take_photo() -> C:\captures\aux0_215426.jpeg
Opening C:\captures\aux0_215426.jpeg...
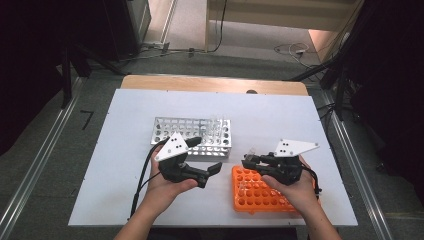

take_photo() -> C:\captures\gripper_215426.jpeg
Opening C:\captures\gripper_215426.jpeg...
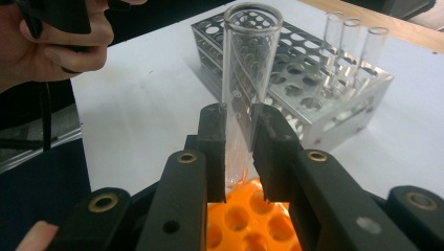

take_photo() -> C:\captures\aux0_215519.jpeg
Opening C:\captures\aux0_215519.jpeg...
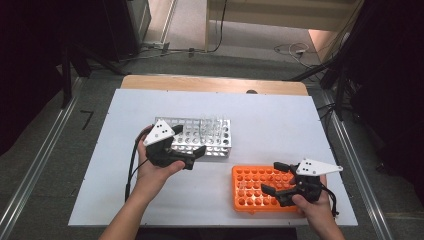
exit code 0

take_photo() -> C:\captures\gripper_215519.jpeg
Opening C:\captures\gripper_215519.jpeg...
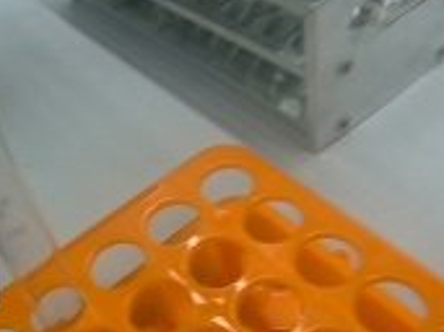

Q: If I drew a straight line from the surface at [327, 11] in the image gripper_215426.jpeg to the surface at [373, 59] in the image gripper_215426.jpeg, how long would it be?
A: Approximately 34.8 cm
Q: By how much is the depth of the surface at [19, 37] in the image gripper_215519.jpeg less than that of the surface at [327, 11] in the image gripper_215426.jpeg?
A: 10.5 cm
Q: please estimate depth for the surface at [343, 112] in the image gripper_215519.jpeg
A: Approximately 25.8 cm
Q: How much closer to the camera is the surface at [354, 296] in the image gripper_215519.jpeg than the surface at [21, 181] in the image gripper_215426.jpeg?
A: 16.6 cm
